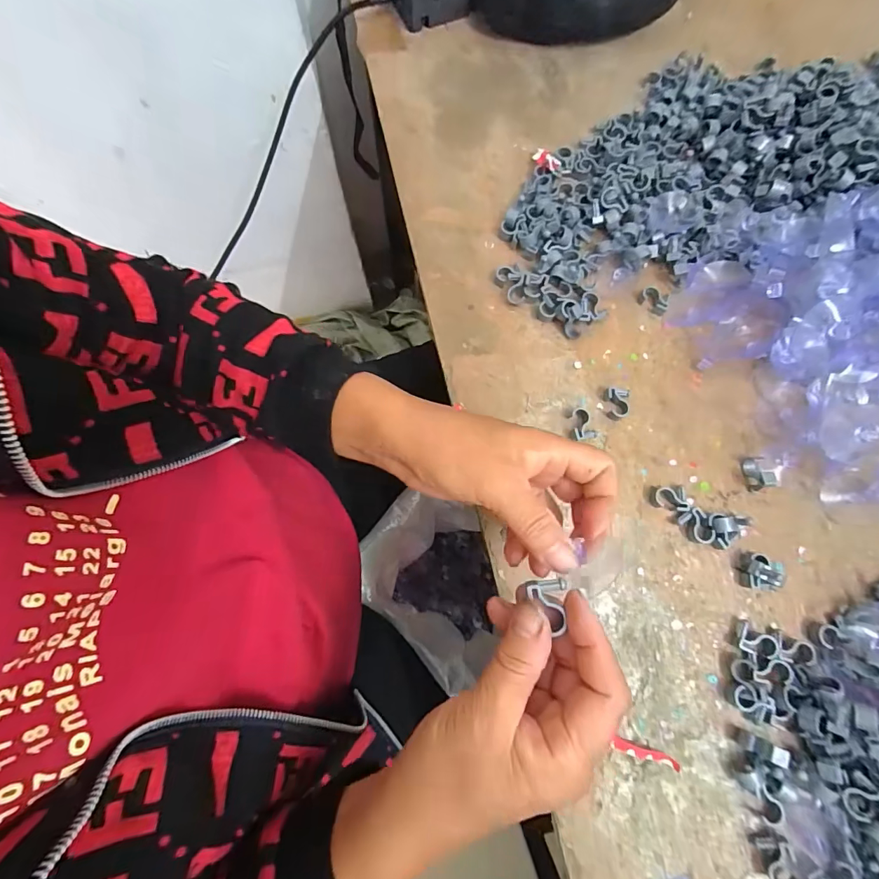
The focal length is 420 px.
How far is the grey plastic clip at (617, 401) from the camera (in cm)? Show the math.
Endpoints: (617, 387), (617, 419)
Actual size: about 2.5 cm
Size in the image = 419 - 387 = 32 px
Distance from the camera = focal length * actual size / size in the image = 420 * 2.5 / 32 = 32.8 cm
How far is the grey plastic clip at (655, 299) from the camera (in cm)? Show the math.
Endpoints: (638, 293), (667, 306)
Actual size: about 2.7 cm
Size in the image = sqrt((667 - 638)^2 + (306 - 293)^2) = 32 px
Distance from the camera = focal length * actual size / size in the image = 420 * 2.7 / 32 = 35.4 cm
